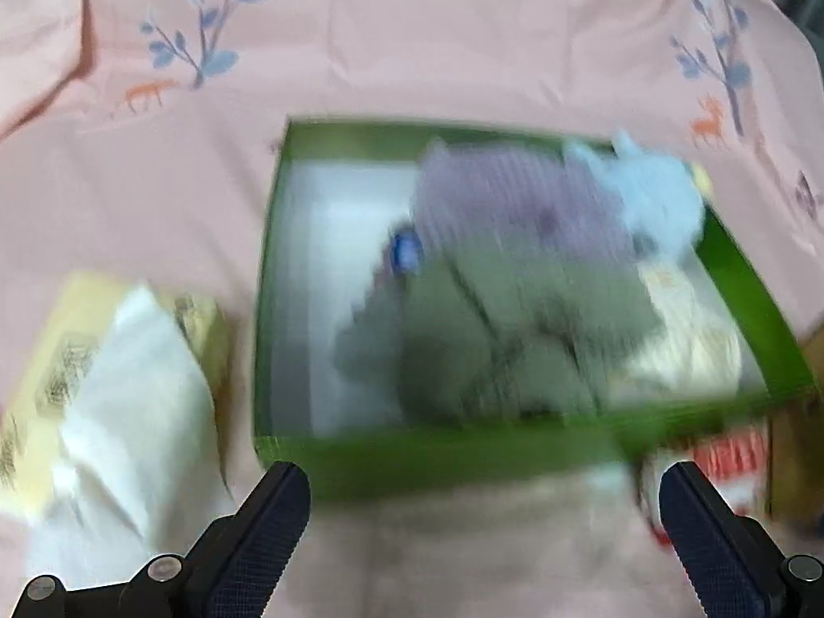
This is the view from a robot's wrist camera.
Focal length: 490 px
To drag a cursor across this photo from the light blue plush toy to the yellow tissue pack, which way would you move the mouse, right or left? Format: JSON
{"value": "left"}
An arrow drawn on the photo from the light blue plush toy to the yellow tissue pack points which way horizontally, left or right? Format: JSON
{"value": "left"}
